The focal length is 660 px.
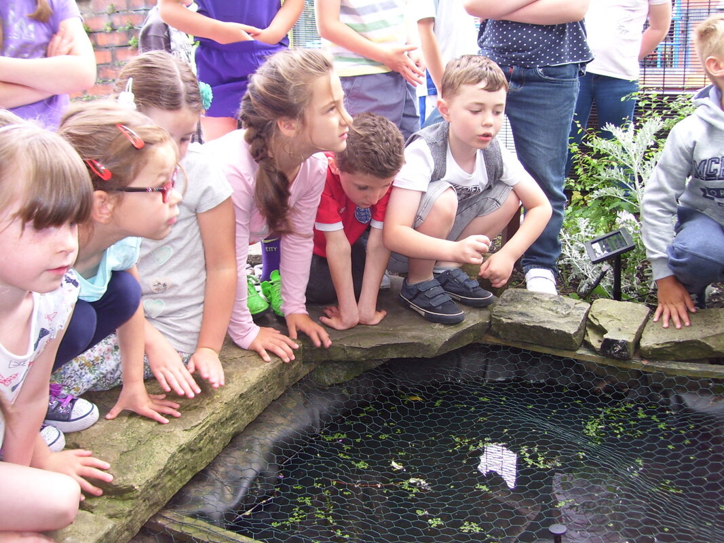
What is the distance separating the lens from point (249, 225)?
2.28m

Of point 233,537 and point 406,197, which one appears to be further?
point 406,197

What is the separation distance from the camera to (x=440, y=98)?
2637 millimetres

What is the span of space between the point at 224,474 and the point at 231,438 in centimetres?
14

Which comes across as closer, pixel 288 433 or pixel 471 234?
pixel 288 433

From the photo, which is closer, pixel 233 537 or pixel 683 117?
pixel 233 537

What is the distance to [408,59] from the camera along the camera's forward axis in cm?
262

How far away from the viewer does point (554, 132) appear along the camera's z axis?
272cm

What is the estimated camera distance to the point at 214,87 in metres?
2.72

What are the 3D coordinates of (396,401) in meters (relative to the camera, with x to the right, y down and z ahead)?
(0.13, 0.48, 2.47)

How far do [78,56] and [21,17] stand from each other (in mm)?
202

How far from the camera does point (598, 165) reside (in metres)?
3.23

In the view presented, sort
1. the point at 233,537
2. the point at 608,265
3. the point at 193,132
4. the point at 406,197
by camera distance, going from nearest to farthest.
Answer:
the point at 233,537 < the point at 193,132 < the point at 406,197 < the point at 608,265

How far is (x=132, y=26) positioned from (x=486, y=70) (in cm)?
291

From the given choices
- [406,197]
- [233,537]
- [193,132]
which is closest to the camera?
[233,537]

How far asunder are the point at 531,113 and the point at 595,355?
39.5 inches

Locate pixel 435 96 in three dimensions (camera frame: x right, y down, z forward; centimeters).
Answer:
(40, -94, 358)

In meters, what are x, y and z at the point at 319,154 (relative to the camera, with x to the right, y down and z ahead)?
(-0.15, -0.42, 2.40)

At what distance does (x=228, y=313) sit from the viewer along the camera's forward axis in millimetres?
2078

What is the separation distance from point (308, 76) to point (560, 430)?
4.68 feet

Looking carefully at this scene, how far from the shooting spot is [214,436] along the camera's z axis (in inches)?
74.4

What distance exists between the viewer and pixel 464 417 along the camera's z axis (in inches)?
90.9

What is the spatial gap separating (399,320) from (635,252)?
117cm
